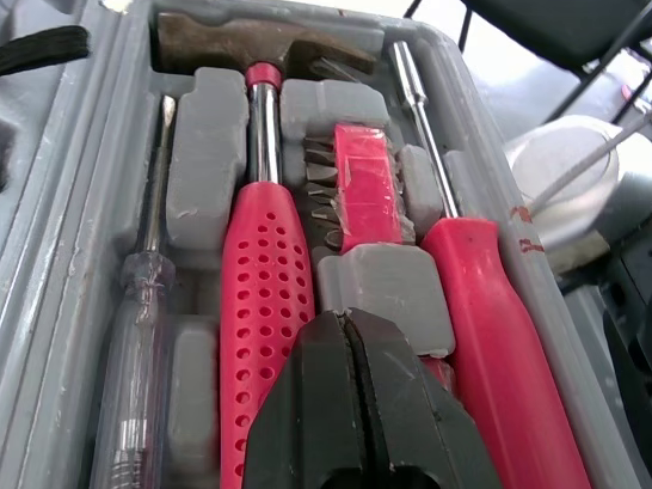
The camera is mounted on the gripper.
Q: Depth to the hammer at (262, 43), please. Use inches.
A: Somewhere near 5.9 inches.
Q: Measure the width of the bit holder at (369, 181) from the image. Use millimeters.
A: I'd estimate 25 millimeters.
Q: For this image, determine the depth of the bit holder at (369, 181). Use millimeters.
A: Estimated at 126 millimeters.
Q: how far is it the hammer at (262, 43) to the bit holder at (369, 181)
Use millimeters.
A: They're about 63 millimeters apart.
